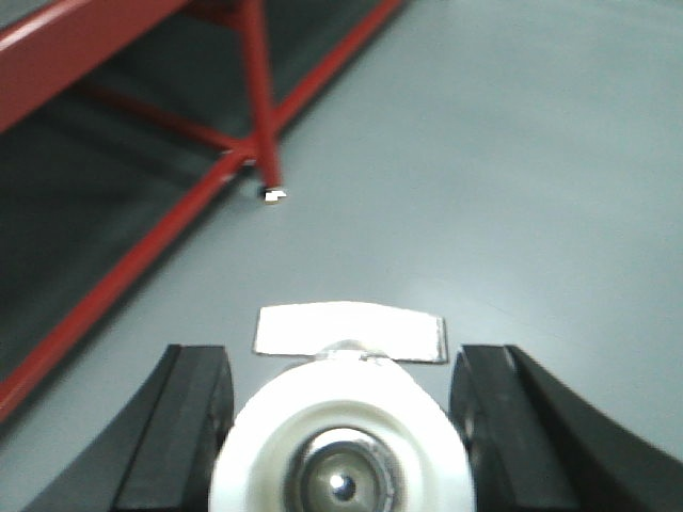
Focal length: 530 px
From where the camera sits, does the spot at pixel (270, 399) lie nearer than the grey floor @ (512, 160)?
yep
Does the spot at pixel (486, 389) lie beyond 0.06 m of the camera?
yep
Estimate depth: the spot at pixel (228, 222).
~1.52 m
